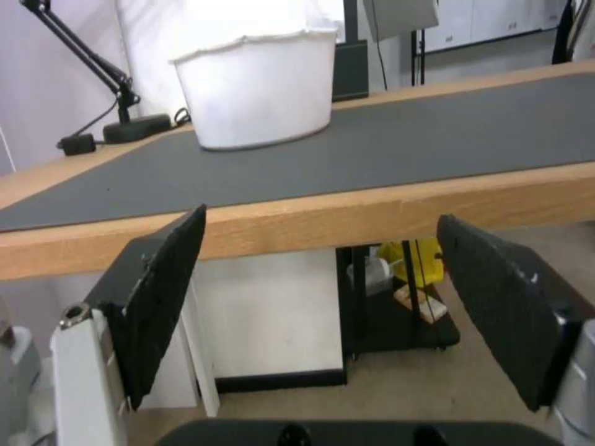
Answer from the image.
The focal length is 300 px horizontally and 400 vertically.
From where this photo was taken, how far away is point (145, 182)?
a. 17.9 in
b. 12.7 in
b.
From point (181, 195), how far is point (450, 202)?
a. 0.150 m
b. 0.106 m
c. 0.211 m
c.
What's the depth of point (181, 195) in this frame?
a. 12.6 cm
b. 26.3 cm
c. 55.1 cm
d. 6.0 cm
b.
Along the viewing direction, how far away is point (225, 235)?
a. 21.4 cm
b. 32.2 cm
a.
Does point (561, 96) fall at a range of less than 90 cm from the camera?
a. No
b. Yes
b.
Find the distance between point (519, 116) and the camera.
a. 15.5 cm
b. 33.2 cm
b.
